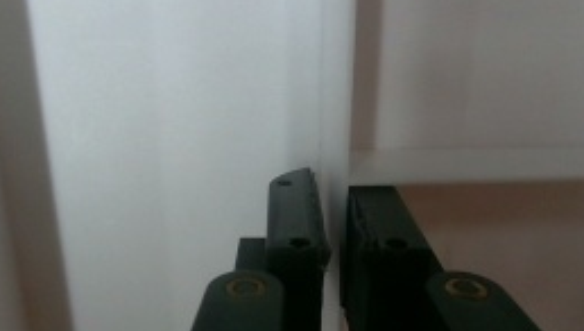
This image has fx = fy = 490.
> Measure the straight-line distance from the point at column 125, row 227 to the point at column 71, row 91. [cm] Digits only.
5.1
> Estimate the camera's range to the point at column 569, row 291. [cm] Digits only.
18.6
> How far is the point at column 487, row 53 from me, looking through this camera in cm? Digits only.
17.2
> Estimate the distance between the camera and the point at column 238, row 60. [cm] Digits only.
16.9
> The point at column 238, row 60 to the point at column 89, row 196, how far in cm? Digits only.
7.2
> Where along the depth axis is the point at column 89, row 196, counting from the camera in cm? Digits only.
17.4
